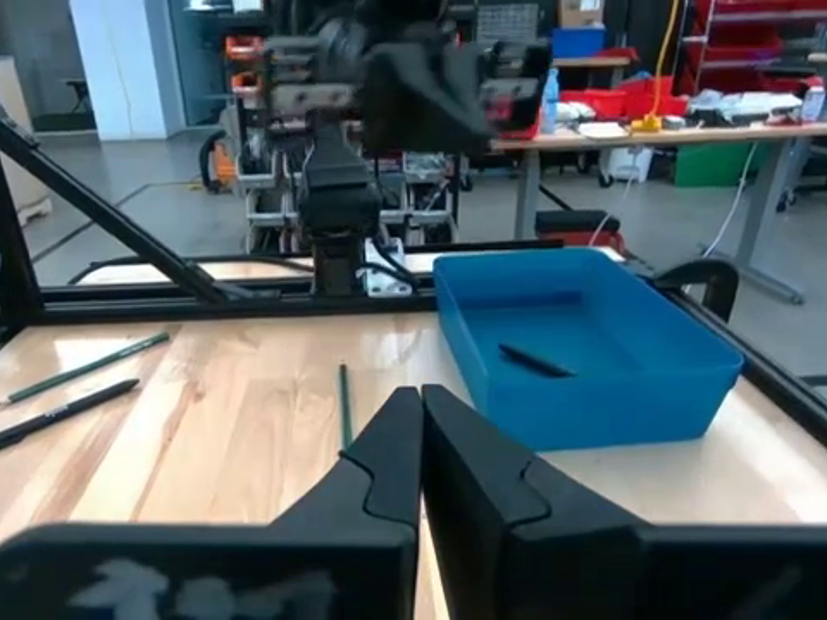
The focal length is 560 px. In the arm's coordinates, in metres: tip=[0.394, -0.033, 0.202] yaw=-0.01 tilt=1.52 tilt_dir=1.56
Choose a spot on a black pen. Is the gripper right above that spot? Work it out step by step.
Black pen: at (12, 433)
Where the gripper would land: below the image
Gap right in the image ≈ -0.295 m
Gap up in the image ≈ 0.270 m
Image right, in the arm's axes = (cos(yaw), sin(yaw)) = (cos(-0.01), sin(-0.01)) = (1.000, -0.010)
Image up, in the arm's axes = (-sin(yaw), cos(yaw)) = (0.010, 1.000)
Move = gap right × image right + gap up × image up = -0.295 × (1.000, -0.010) + 0.270 × (0.010, 1.000) = (-0.292, 0.273) m
Target = tip + move = (0.394, -0.033) + (-0.292, 0.273) = (0.102, 0.240) m
Length of the move = √((-0.292)² + 0.273²) = 0.400 m
Lined up (within 0.02 m)? 0.400 ≥ 0.02, so no
